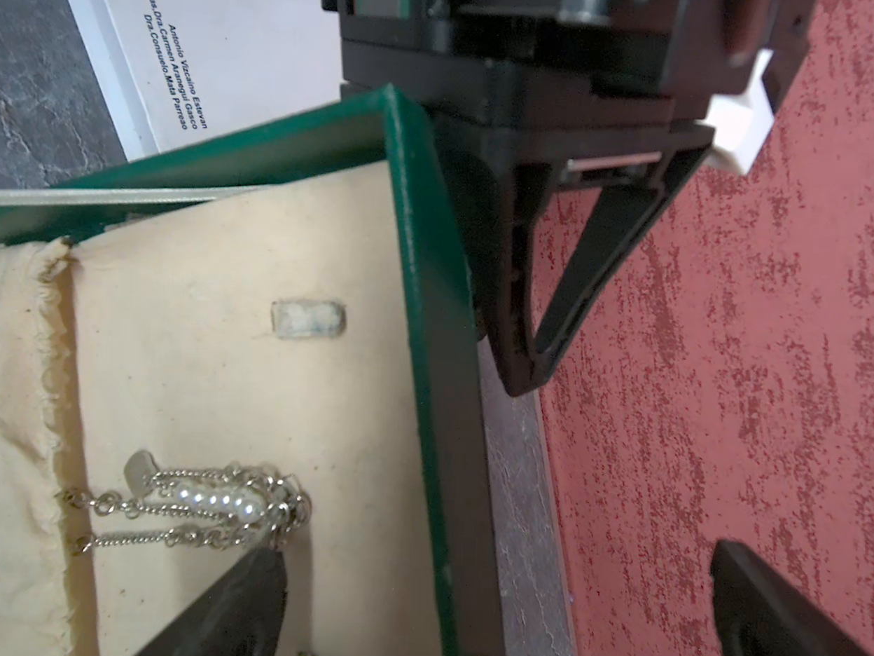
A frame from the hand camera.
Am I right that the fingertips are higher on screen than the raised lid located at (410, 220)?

no

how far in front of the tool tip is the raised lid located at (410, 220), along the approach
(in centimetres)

1.7

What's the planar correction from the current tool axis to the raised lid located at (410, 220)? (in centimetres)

1.5 to the left, then 6.3 up

